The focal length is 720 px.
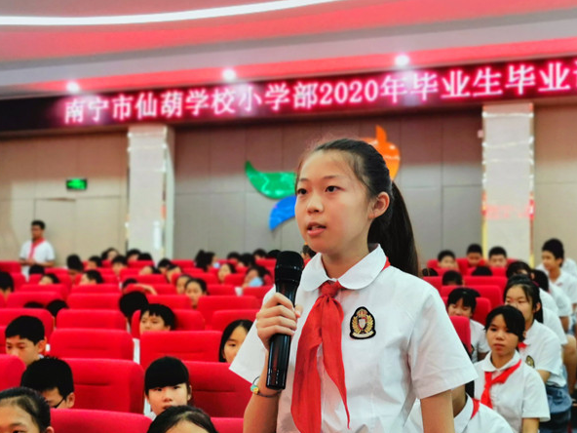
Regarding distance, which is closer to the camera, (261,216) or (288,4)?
(288,4)

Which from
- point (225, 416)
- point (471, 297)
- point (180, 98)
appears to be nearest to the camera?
point (225, 416)

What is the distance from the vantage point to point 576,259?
29.6 feet

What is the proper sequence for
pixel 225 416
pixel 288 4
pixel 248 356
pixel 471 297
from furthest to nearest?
pixel 288 4 > pixel 471 297 > pixel 225 416 > pixel 248 356

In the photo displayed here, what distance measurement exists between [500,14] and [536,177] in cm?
221

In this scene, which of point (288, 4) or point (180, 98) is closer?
point (288, 4)

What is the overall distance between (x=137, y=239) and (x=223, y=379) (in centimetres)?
774

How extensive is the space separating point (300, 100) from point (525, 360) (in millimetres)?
6377

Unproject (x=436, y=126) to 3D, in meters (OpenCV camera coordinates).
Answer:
(1.99, -1.21, 9.83)

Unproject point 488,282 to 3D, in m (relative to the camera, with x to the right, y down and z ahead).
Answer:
(1.62, 0.53, 5.82)

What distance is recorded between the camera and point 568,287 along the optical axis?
6.47 meters

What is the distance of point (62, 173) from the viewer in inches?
446

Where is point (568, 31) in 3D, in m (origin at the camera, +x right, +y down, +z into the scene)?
(3.07, -2.02, 8.07)

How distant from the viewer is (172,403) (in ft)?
8.90

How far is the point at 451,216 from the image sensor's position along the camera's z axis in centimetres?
970

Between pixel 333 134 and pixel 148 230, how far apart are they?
365 inches

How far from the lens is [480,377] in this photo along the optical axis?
10.5 ft

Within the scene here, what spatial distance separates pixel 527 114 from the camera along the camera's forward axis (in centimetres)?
889

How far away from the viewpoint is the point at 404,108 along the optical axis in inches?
367

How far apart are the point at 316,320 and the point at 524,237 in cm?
812

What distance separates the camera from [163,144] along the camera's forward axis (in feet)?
34.0

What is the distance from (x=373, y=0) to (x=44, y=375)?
596cm

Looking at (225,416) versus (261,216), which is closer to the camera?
(225,416)
